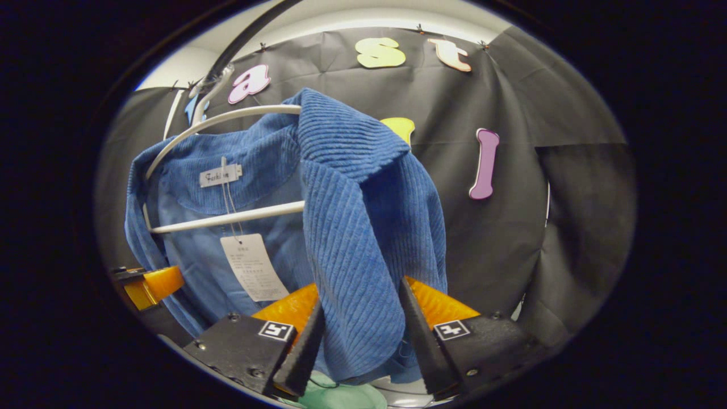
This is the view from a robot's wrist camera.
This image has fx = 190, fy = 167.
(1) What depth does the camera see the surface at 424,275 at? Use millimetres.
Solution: 120 millimetres
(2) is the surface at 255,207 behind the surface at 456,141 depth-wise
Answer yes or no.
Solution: No
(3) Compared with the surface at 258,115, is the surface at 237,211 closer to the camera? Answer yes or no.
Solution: Yes
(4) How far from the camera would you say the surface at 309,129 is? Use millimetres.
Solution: 87 millimetres
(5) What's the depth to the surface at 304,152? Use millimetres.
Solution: 87 millimetres
